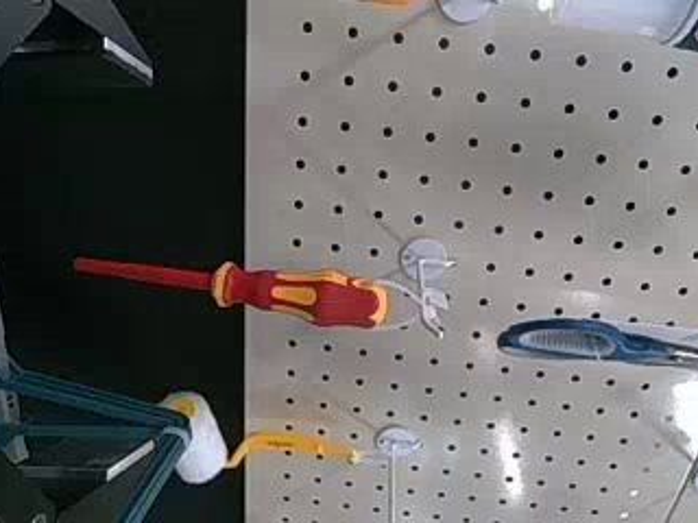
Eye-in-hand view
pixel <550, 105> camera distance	0.299 m
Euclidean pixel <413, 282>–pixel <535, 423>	0.168 m
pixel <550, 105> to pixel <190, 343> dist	0.338 m
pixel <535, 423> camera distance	0.389 m
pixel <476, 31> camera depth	0.290 m
